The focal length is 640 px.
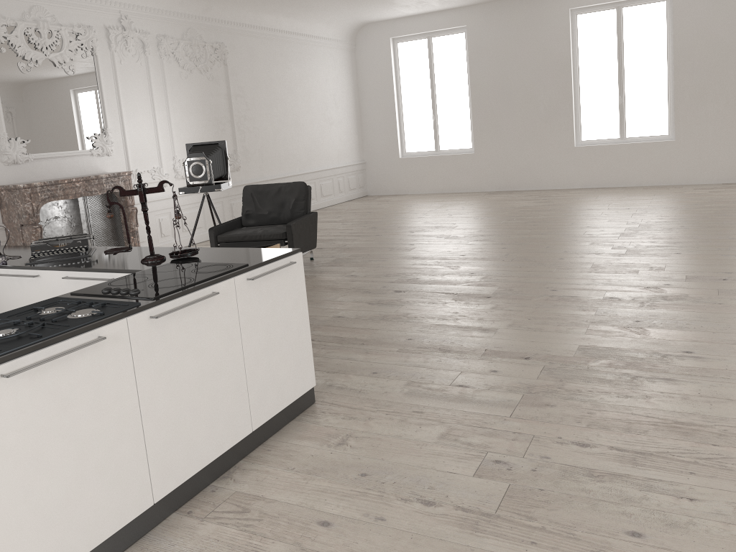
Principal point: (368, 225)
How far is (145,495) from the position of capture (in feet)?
8.11

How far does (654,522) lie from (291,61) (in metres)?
10.9

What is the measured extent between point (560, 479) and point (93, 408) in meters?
1.85

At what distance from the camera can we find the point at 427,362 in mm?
4035

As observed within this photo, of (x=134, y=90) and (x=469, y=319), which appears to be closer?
(x=469, y=319)

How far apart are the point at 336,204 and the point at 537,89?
4727 mm

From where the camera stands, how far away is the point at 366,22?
13852 mm

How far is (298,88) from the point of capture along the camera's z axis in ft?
40.4

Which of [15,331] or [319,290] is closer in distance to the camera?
[15,331]

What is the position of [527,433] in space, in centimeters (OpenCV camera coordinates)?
(76, 99, 302)

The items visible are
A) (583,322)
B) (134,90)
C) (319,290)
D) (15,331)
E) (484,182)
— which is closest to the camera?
(15,331)

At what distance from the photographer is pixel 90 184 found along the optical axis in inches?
297

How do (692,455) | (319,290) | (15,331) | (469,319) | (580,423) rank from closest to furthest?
1. (15,331)
2. (692,455)
3. (580,423)
4. (469,319)
5. (319,290)

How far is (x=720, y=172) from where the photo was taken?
11.4m

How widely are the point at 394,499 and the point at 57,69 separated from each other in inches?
279

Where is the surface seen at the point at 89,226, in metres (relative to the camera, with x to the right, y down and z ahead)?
(-3.56, 0.01, 8.12)

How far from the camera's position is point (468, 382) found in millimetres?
3677

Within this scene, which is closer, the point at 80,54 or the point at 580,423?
the point at 580,423

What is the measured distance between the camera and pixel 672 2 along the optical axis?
1145 centimetres

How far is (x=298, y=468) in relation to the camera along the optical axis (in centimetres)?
289

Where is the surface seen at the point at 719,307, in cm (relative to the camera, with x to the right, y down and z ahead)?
(254, 60, 460)

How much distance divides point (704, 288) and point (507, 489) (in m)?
3.35

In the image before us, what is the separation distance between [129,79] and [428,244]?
463cm
